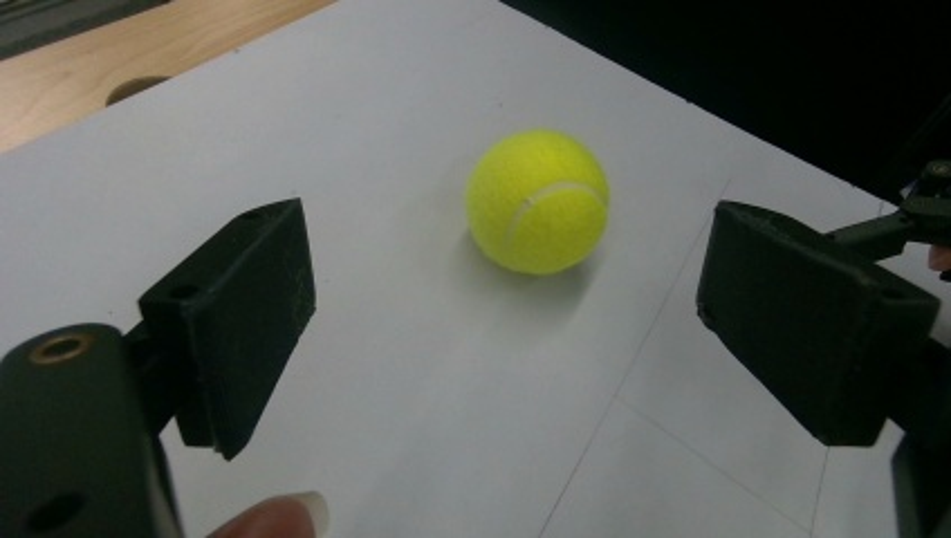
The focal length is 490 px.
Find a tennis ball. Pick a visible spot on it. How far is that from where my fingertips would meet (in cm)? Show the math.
Where the fingertips would meet: at (496, 247), depth ≈ 10.8 cm
Tennis ball: at (539, 202), depth ≈ 19.8 cm
Ahead = object depth − fingertip depth = 19.8 − 10.8 = 9.0 cm
Right of the fingertips ≈ 2.1 cm
Down from the fingertips ≈ -2.2 cm
Straight-line distance = √(ahead² + right² + down²) = √(9.0² + 2.1² + (-2.2)²) = 9.5 cm
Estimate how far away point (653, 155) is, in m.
0.32
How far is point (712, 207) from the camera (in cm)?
30.1
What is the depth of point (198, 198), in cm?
23.8
